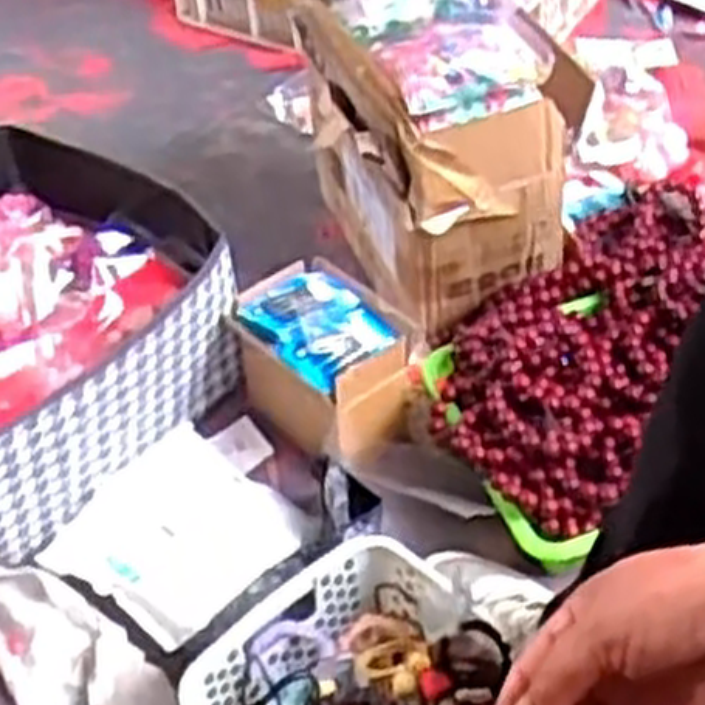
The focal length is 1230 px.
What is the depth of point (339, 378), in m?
0.998
